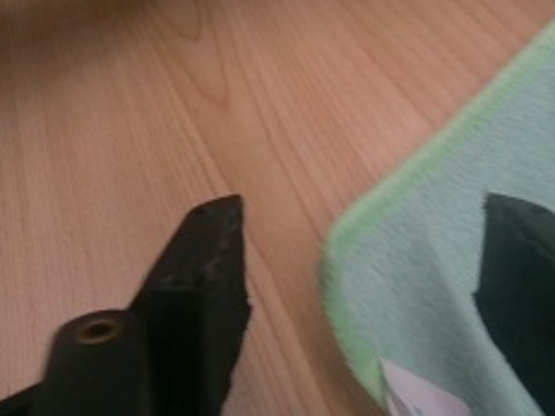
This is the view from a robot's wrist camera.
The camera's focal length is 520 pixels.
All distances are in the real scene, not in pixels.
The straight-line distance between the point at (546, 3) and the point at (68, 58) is 19.0 cm.
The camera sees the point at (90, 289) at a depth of 16.7 cm.
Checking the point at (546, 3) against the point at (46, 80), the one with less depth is the point at (546, 3).
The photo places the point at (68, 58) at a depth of 22.7 cm.
